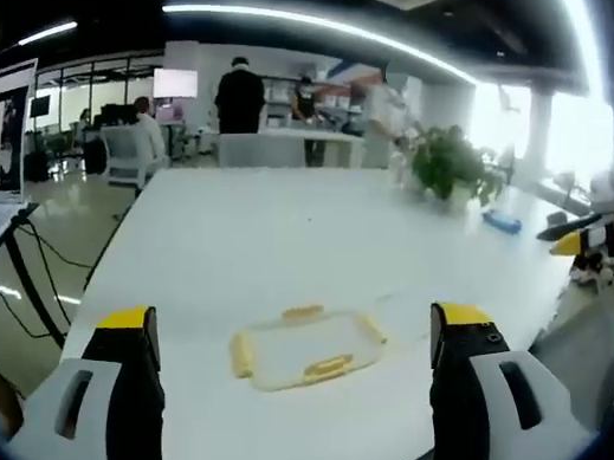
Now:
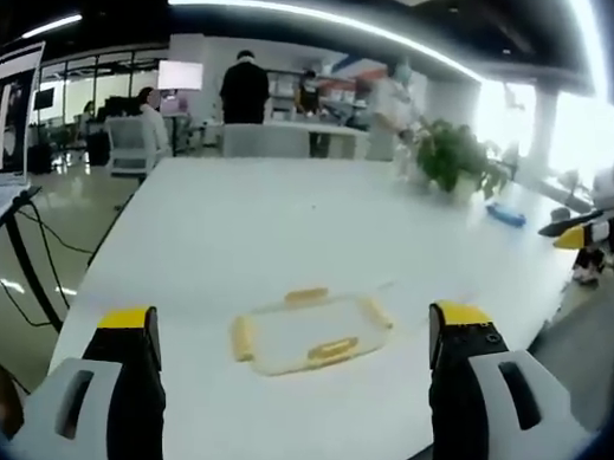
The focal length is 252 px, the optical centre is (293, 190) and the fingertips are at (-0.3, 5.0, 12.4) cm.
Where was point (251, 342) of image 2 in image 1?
[250, 358]
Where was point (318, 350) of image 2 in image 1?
[315, 367]
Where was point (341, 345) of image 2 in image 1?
[336, 362]
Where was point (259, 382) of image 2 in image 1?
[258, 398]
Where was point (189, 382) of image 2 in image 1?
[190, 398]
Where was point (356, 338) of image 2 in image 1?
[351, 355]
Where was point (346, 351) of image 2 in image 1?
[341, 367]
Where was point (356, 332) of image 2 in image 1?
[351, 349]
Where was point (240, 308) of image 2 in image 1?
[238, 323]
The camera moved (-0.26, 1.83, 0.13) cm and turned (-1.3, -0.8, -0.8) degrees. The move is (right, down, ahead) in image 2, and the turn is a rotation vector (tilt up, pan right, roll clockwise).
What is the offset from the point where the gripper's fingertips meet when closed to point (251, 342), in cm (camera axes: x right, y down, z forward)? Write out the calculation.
In image 1: (250, 358)
Lens distortion: too large to triangulate
Depth ≈ 25.9 cm
Right of the camera ≈ -5.1 cm
Down from the camera ≈ 18.2 cm
From the fingertips = (right, down, depth) - fingertips = (-5.1, 18.2, 25.9) - (-0.3, 5.0, 12.4) = (-4.8, 13.2, 13.5) cm
Between the fingers? no
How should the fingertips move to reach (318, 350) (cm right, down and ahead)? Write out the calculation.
In image 1: (315, 367)
Lens distortion: too large to triangulate
Depth ≈ 22.8 cm
Right of the camera ≈ 2.7 cm
Down from the camera ≈ 17.1 cm
From the fingertips = (right, down, depth) - fingertips = (2.7, 17.1, 22.8) - (-0.3, 5.0, 12.4) = (3.0, 12.1, 10.4) cm
Between the fingers? no
